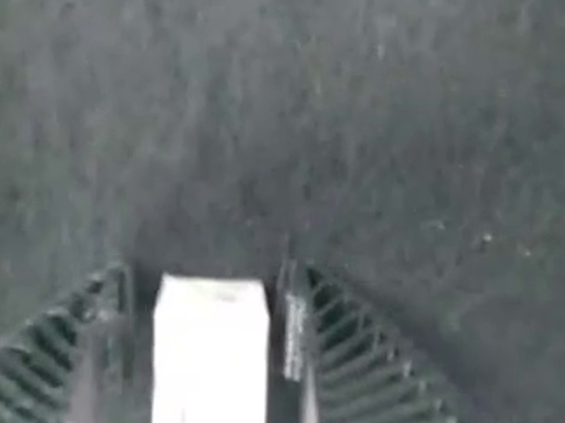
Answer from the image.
The camera is separated from the point at 14,142 by 128 millimetres.
Seen from the camera, the point at 495,7 lies at a depth of 121 millimetres.
The estimated distance from the point at 13,312 to the point at 495,7 is 93 millimetres.
From the viewpoint of this photo, the point at 13,312 is 135 millimetres away.
The distance of the point at 147,34 from the point at 14,142 is about 29 millimetres.
A string stretched from the point at 116,21 to the point at 44,23 would measure 12 millimetres.
The range from the camera to the point at 327,79 is 125 millimetres.
